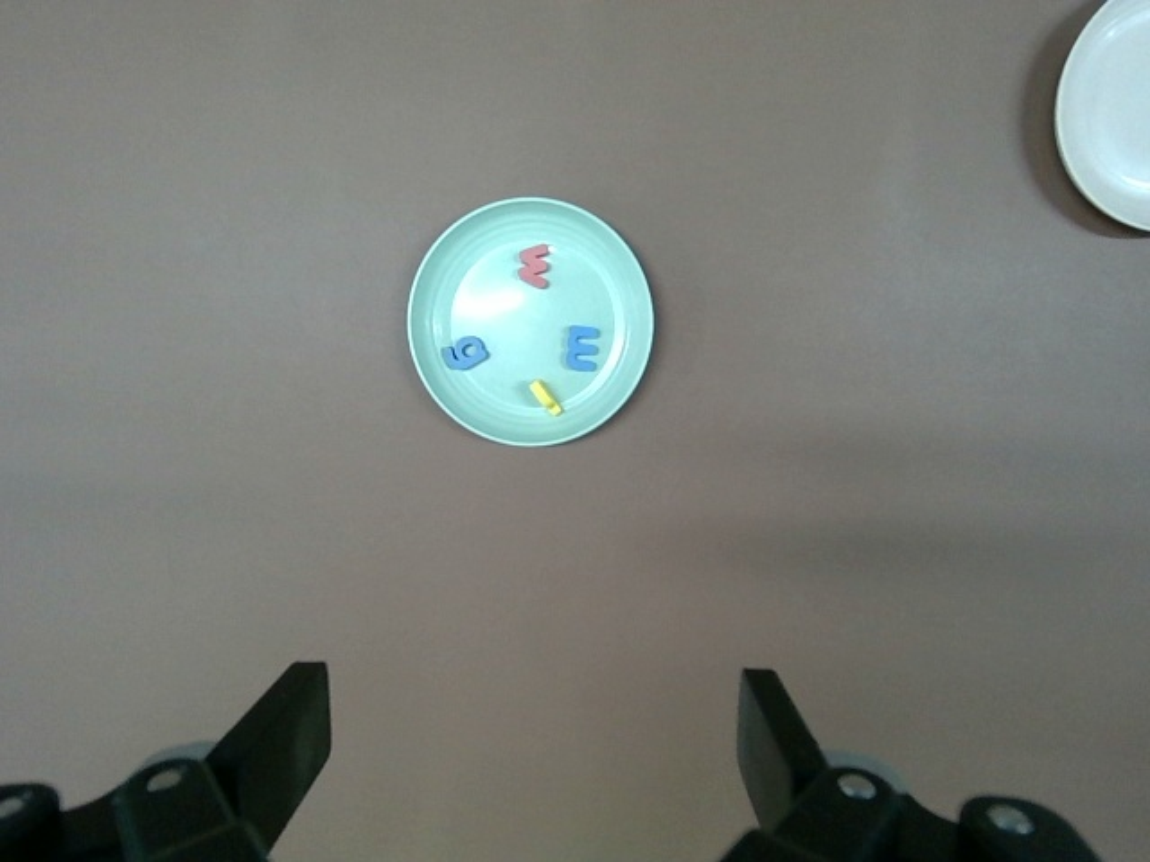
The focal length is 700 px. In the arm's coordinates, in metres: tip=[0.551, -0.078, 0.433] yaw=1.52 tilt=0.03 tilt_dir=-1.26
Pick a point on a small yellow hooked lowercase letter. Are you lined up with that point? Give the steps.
Small yellow hooked lowercase letter: pixel (536, 387)
Spot straight below the gripper: (583, 460)
Gap right in the picture ≈ -0.038 m
Gap up in the picture ≈ 0.064 m
Picture right, in the arm's axes = (cos(yaw), sin(yaw)) = (cos(1.52), sin(1.52)) = (0.051, 0.999)
Picture up, in the arm's axes = (-sin(yaw), cos(yaw)) = (-0.999, 0.051)
Move = gap right * picture right + gap up * picture up = -0.038 * (0.051, 0.999) + 0.064 * (-0.999, 0.051) = (-0.066, -0.035) m
Goal = tip + move = (0.551, -0.078) + (-0.066, -0.035) = (0.485, -0.113) m
Length of the move = sqrt((-0.066)^2 + (-0.035)^2) = 0.075 m
Lined up (within 0.02 m)? 0.075 >= 0.02, so no
